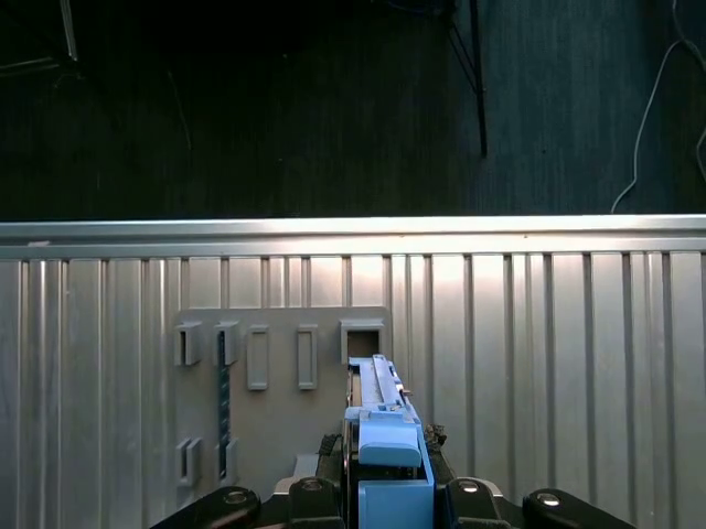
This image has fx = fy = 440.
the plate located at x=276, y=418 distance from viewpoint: 414 mm
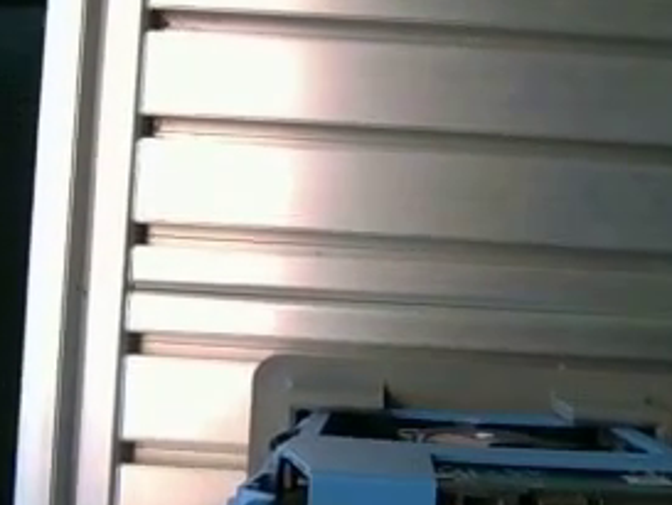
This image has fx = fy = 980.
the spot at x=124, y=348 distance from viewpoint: 361 mm
